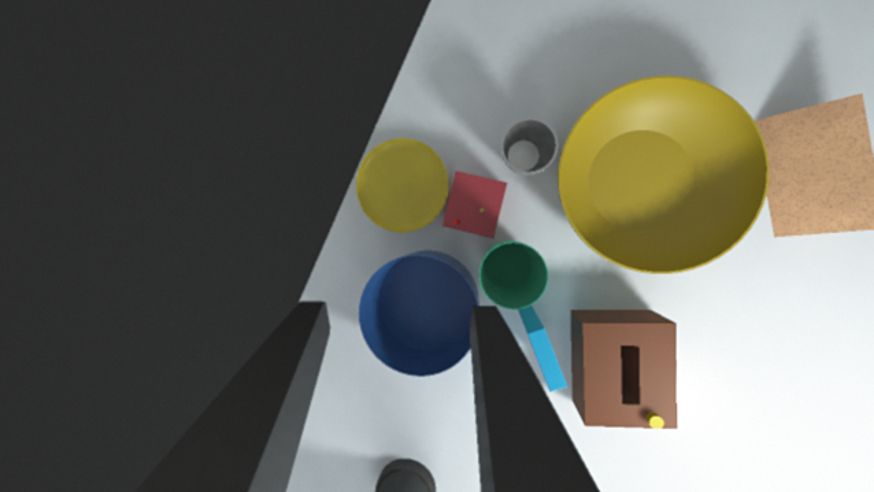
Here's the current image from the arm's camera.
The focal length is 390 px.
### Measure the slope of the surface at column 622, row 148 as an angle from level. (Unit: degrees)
0°.

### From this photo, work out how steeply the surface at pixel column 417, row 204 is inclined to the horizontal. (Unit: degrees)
0°.

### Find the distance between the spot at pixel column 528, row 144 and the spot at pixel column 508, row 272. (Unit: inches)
7.2 inches.

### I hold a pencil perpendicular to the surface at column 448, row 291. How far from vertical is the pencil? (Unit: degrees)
0°.

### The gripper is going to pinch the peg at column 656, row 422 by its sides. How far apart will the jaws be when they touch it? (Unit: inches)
0.6 inches.

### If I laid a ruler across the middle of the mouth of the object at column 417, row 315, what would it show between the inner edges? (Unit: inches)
5.9 inches.

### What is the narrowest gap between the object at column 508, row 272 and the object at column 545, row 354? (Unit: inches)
0.8 inches.

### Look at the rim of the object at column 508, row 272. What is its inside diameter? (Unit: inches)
3.0 inches.

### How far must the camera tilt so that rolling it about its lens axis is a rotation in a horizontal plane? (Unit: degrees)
8°.

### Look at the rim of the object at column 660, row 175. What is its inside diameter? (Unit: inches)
9.3 inches.

